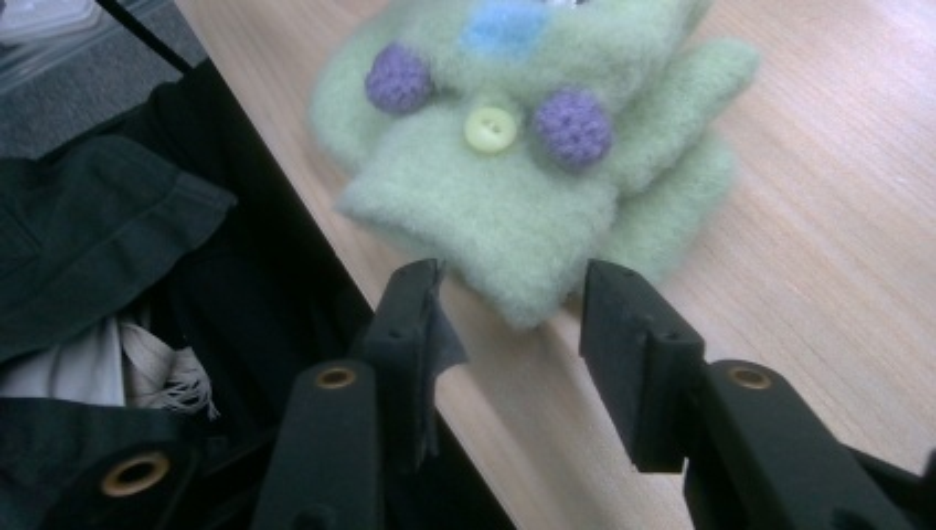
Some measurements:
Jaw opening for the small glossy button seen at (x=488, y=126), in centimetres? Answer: 1.1 centimetres
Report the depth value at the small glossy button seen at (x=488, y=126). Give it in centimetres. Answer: 10.2 centimetres
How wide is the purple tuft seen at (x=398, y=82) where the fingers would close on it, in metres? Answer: 0.015 metres
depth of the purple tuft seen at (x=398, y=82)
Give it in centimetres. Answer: 10.8 centimetres
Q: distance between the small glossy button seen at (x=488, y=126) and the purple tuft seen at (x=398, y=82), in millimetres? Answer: 24 millimetres
